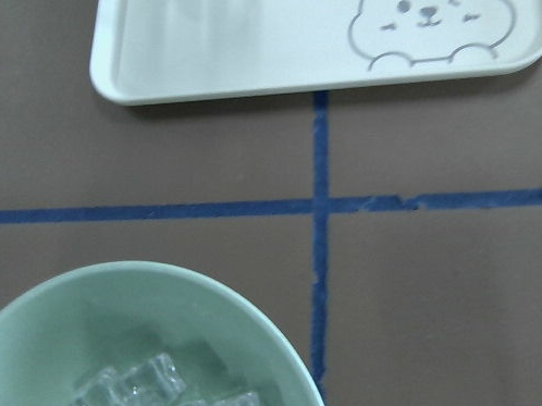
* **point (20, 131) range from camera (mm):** 385
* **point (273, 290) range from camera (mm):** 309
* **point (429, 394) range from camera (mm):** 274
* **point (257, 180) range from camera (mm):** 329
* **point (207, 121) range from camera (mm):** 348
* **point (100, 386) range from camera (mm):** 197
